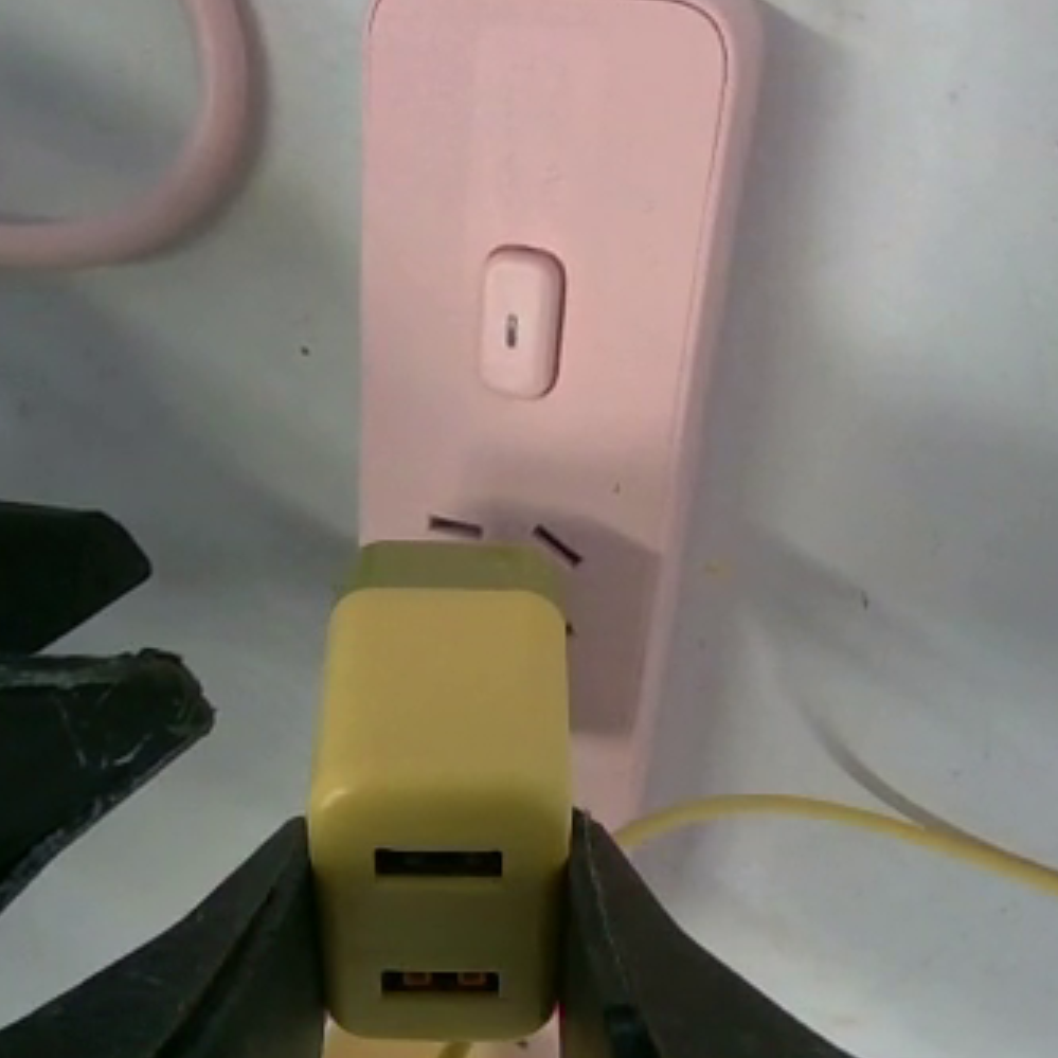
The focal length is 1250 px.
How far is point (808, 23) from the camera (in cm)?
14.8
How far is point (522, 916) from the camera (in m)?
0.126
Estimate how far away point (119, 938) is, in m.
0.299
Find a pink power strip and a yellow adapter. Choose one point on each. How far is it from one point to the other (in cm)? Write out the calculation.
Pink power strip: pixel (560, 103), depth: about 13.4 cm
Yellow adapter: pixel (440, 789), depth: about 11.9 cm
Gap in the image plane: about 7.4 cm
Depth gap = 13.4 - 11.9 = 1.5 cm
Total distance = sqrt(gap in the image plane^2 + depth gap^2) = sqrt(7.4^2 + 1.5^2) = 7.6 cm
